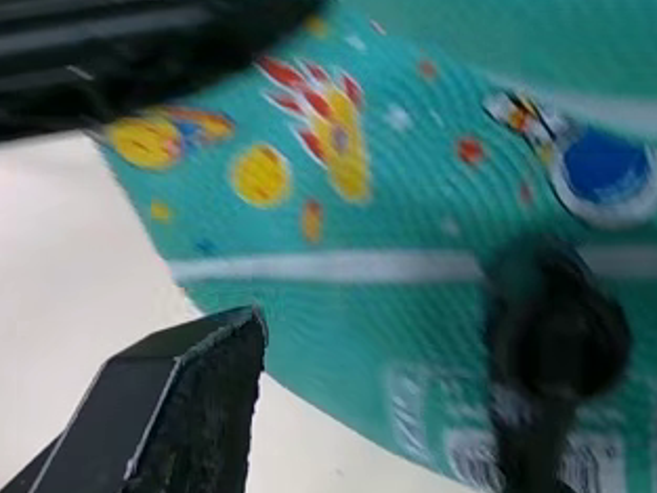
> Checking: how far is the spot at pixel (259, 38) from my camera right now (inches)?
5.7 in.
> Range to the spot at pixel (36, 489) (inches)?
2.6 in.
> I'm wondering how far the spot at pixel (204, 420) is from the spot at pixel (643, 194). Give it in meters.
0.075 m.
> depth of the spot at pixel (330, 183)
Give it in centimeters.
15.7 cm.
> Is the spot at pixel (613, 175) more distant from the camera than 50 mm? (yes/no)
Yes.
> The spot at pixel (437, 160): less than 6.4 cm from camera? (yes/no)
No.
